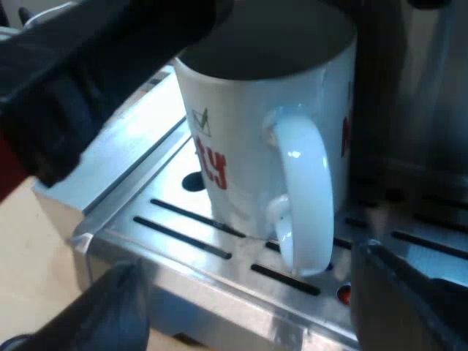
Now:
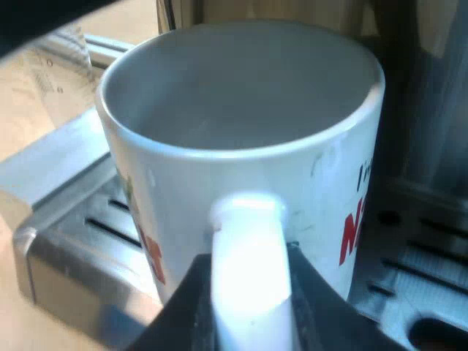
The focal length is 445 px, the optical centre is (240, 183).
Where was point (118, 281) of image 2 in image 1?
[170, 269]
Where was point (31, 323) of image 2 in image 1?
hidden
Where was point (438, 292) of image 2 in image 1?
[444, 256]
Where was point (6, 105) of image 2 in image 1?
hidden
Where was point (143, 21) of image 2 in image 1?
hidden
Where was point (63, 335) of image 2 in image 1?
hidden
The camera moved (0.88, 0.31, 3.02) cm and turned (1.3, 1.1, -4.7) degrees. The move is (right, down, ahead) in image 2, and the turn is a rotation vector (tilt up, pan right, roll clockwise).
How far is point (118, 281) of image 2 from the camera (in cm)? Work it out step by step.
In image 1: (170, 269)
Lens distortion: small
With the camera's turn undone = (170, 269) rotated by (-1.3, -1.1, 4.7) degrees = (154, 273)
Parallax in x = 154 - 118 = 36 px
Pixels from centre = 154 - 240 = -86 px
Depth = (focal length * move right - pixels from centre * move ahead) / parallax = (445 * 0.88 - (-86) * 3.02) / 36 = (391.6 - (-259.72)) / 36 = 651.32 / 36 = 18.1 cm
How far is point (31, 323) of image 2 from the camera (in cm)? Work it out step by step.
In image 1: hidden, so can't triangulate
Depth by eye ~ 23.6 cm
